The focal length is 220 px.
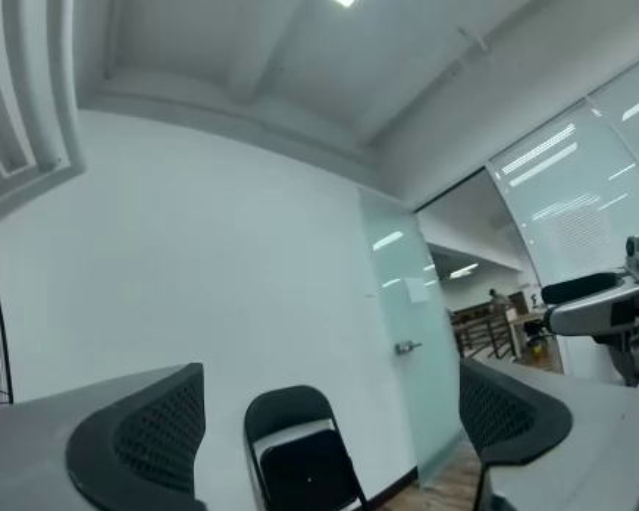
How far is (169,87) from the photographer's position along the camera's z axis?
140.6cm

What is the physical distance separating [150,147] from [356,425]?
6.653 feet

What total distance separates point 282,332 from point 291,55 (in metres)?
2.251

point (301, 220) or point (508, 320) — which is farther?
point (508, 320)

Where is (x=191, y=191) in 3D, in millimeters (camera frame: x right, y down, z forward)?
(-717, -357, 1139)

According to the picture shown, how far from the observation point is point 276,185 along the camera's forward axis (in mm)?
1492

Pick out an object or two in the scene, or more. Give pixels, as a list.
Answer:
- chair (307, 479)

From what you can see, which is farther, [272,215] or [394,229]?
[394,229]

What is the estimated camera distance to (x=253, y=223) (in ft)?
4.194

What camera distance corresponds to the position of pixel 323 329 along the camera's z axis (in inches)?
49.40

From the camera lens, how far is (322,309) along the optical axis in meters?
1.310

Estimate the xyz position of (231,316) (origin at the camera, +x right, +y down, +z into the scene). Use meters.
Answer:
(-0.426, 0.292, 1.018)

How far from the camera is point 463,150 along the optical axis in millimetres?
1791

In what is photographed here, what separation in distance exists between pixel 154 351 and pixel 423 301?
1.864 meters

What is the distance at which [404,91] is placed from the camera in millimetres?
1927

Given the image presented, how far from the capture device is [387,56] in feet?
5.450

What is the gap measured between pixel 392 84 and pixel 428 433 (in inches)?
128.08

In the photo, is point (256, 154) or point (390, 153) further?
point (390, 153)
